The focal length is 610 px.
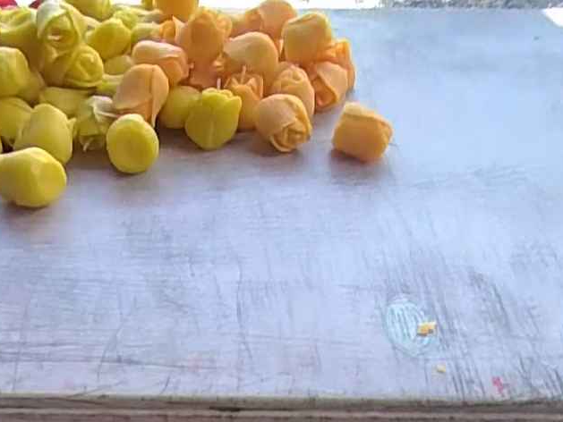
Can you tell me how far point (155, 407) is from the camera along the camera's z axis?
28.1 cm

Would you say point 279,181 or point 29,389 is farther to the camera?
point 279,181

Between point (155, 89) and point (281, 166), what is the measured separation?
0.104 metres

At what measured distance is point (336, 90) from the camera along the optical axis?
507mm

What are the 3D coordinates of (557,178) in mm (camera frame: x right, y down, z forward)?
(193, -23, 433)

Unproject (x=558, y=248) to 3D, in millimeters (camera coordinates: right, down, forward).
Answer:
(164, 23, 366)

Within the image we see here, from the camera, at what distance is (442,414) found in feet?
0.933

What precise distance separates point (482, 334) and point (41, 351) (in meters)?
0.221

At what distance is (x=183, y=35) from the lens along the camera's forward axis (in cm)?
48.7

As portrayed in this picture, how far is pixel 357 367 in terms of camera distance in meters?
0.295

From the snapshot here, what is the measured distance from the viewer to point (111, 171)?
0.418 m

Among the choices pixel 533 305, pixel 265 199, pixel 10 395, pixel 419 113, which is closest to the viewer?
pixel 10 395

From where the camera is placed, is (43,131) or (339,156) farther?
(339,156)

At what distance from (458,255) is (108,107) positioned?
26.1 cm

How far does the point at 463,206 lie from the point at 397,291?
99 mm

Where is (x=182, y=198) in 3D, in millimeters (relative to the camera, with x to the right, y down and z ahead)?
(-66, -9, 401)

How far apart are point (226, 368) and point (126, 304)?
0.223 ft

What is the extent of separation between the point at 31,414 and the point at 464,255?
0.815 feet

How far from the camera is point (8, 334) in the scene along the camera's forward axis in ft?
0.989

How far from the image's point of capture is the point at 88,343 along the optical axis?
0.299 m

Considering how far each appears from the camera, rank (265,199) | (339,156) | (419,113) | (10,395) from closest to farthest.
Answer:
(10,395) < (265,199) < (339,156) < (419,113)

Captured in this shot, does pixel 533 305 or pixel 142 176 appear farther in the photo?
pixel 142 176

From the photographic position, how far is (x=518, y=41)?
0.680m
